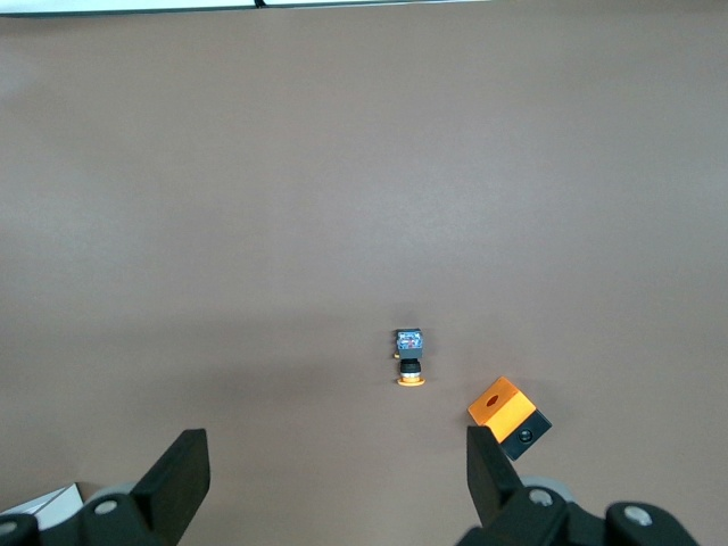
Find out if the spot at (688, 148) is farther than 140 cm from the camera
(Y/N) N
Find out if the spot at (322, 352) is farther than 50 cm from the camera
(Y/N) Y
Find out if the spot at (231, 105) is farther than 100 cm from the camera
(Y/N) N
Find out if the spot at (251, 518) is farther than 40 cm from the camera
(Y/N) Y
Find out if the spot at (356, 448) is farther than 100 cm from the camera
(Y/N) N
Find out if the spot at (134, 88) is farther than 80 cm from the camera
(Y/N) N
